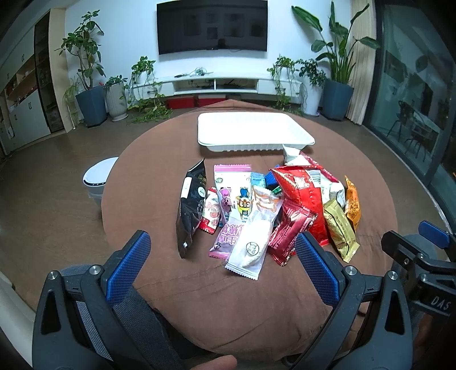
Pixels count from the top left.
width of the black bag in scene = 3.4 cm.
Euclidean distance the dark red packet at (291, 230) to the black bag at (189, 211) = 12.6 cm.
